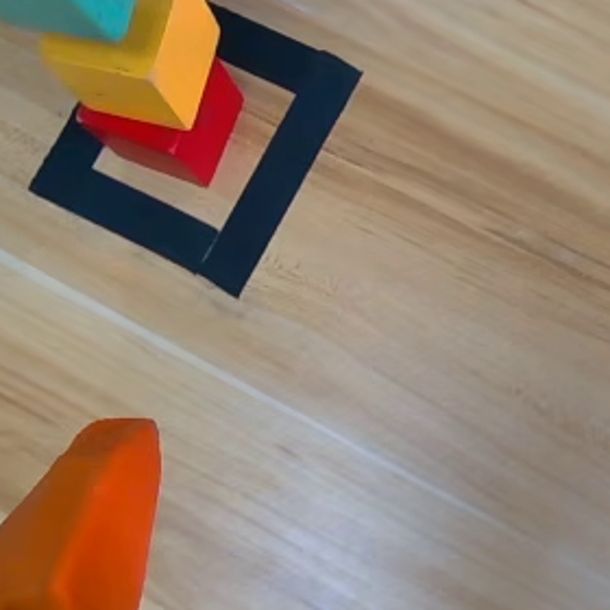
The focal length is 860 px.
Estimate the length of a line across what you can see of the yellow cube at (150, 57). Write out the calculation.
Real span ≈ 5.2 cm
Opposite edges: (87, 104), (212, 13)
Span in the image = √((212 - 87)² + (104 - 13)²) = 155 px
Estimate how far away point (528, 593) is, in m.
0.314
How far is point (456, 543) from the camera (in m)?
0.318
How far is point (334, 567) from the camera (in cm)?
32.3
